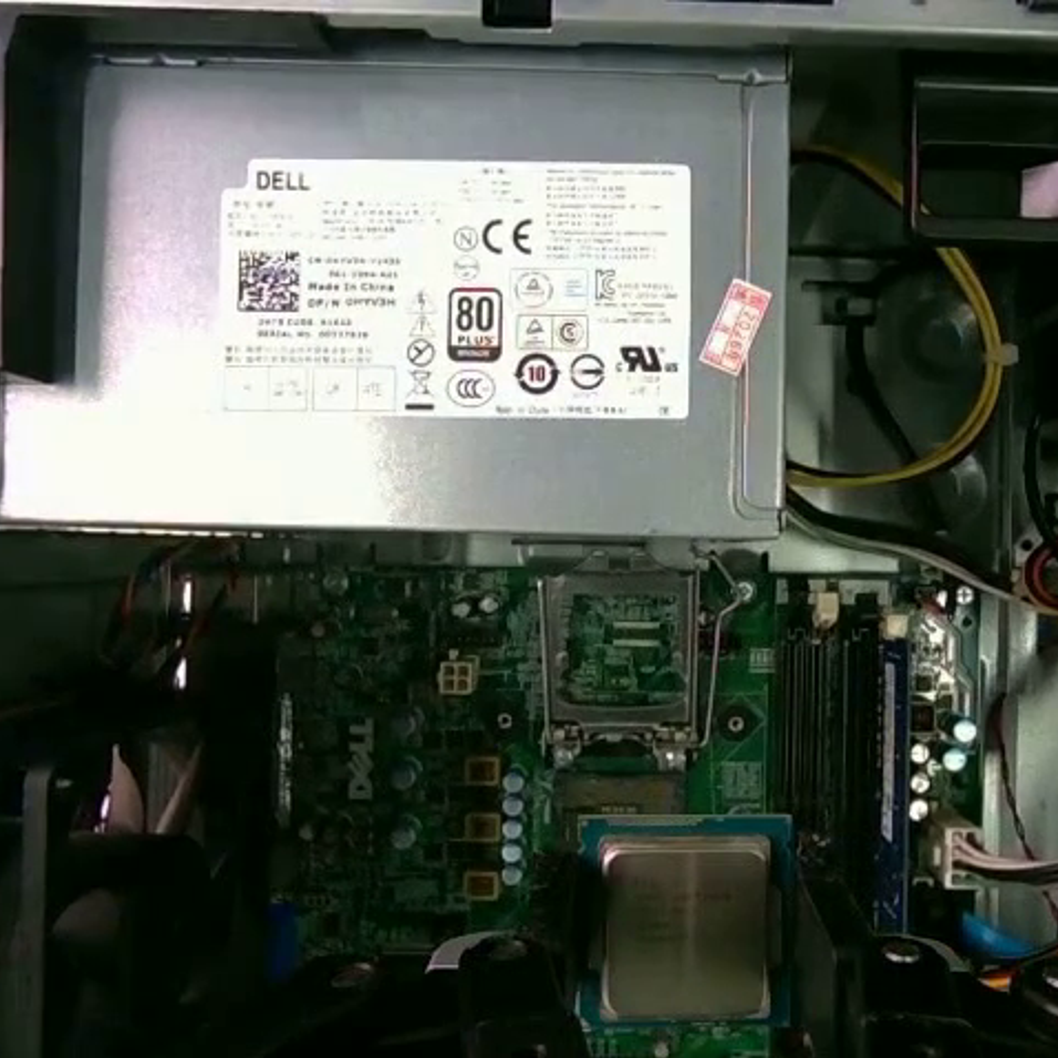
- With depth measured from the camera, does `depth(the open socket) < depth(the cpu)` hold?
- no
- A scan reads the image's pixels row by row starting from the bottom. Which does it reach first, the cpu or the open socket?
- the cpu
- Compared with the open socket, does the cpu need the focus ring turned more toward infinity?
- no
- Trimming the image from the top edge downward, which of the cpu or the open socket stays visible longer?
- the cpu
